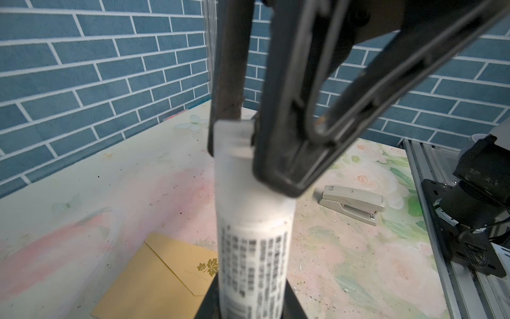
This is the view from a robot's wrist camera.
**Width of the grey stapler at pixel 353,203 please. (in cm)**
4.9 cm.

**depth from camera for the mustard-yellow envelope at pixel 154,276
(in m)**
0.247 m.

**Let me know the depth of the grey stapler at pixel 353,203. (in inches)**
12.7 in.

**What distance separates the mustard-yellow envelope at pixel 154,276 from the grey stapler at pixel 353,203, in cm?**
33.9 cm.

